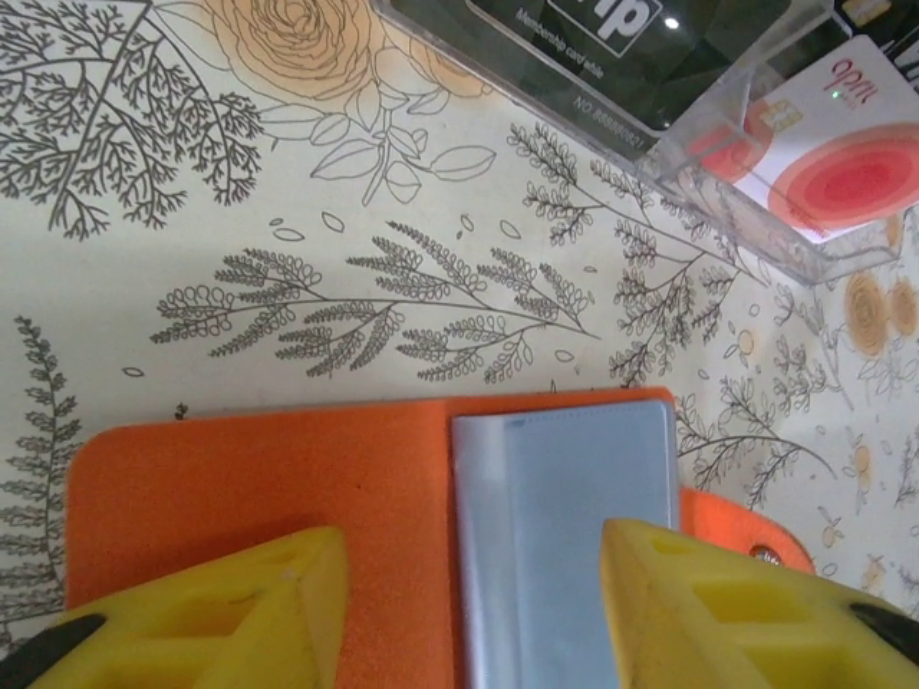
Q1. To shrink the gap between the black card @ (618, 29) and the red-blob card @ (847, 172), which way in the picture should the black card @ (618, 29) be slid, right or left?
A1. right

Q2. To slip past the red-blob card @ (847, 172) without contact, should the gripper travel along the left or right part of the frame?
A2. left

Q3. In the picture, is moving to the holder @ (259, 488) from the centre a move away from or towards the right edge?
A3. away from

